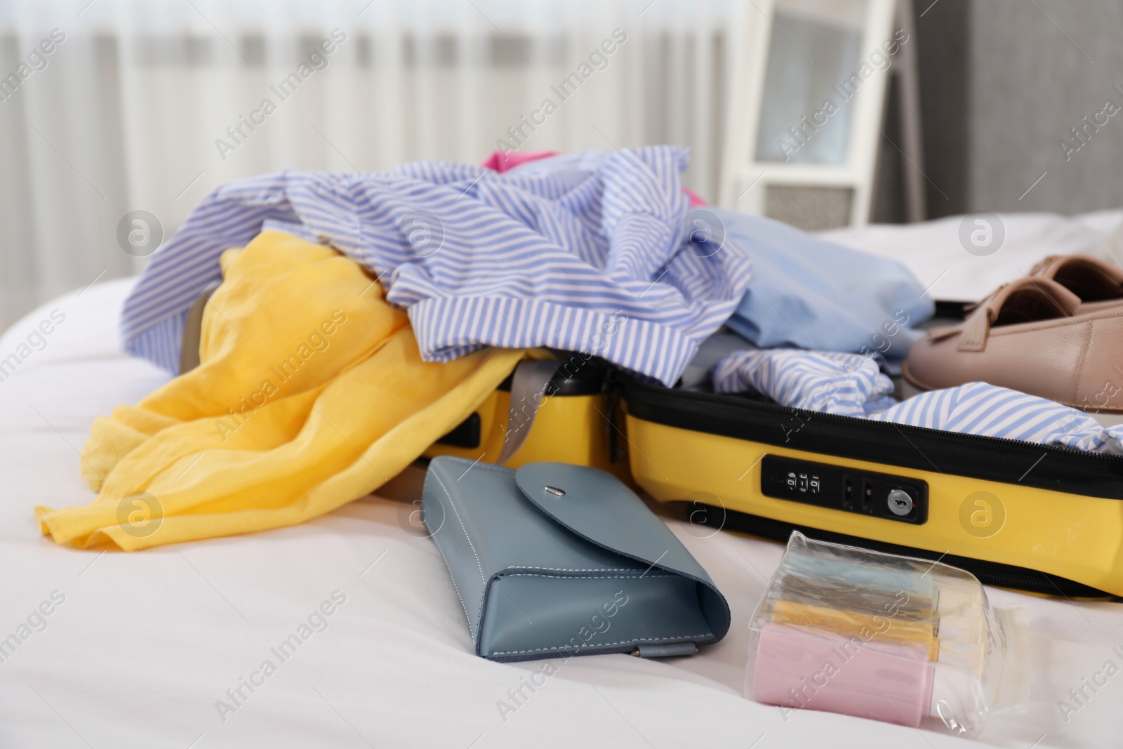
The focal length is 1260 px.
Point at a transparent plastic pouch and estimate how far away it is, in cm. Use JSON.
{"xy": [884, 640], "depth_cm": 65.2}
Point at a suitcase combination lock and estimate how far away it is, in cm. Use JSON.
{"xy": [846, 488], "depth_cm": 77.9}
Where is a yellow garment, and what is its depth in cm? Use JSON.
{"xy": [274, 406], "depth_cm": 89.3}
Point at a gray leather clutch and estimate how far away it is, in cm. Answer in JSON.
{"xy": [565, 564], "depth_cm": 70.7}
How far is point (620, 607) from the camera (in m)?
0.711
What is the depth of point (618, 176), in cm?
101.2
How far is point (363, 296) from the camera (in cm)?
90.8
